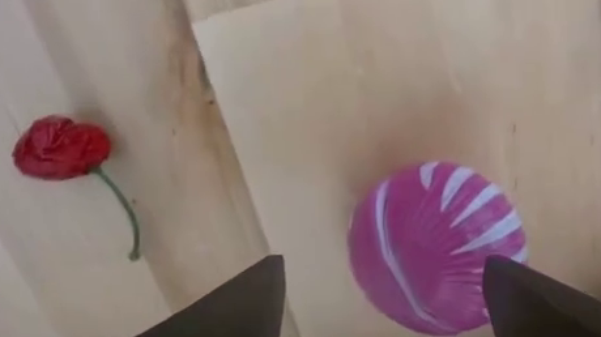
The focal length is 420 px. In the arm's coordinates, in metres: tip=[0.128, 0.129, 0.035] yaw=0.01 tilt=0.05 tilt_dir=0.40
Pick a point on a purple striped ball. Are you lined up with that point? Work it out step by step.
Purple striped ball: pixel (437, 220)
Going straight down, the gripper lands at: (384, 240)
Offset right in the image ≈ 0.014 m
Offset up in the image ≈ 0.007 m
Image right, in the arm's axes = (cos(yaw), sin(yaw)) = (cos(0.01), sin(0.01)) = (1.000, 0.010)
Image up, in the arm's axes = (-sin(yaw), cos(yaw)) = (-0.010, 1.000)
Move = offset right · image right + offset up · image up = 0.014 · (1.000, 0.010) + 0.007 · (-0.010, 1.000) = (0.014, 0.007) m
Target = tip + move = (0.128, 0.129) + (0.014, 0.007) = (0.142, 0.136) m
Length of the move = √(0.014² + 0.007²) = 0.016 m
Lined up (within 0.02 m)? 0.016 < 0.02, so yes
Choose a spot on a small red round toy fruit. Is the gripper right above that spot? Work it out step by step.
Small red round toy fruit: pixel (62, 148)
Going straight down, the gripper lands at: (384, 240)
Offset right in the image ≈ -0.096 m
Offset up in the image ≈ 0.025 m
Image right, in the arm's axes = (cos(yaw), sin(yaw)) = (cos(0.01), sin(0.01)) = (1.000, 0.010)
Image up, in the arm's axes = (-sin(yaw), cos(yaw)) = (-0.010, 1.000)
Move = offset right · image right + offset up · image up = -0.096 · (1.000, 0.010) + 0.025 · (-0.010, 1.000) = (-0.096, 0.024) m
Target = tip + move = (0.128, 0.129) + (-0.096, 0.024) = (0.032, 0.153) m
Length of the move = √((-0.096)² + 0.024²) = 0.099 m
Lined up (within 0.02 m)? 0.099 ≥ 0.02, so no
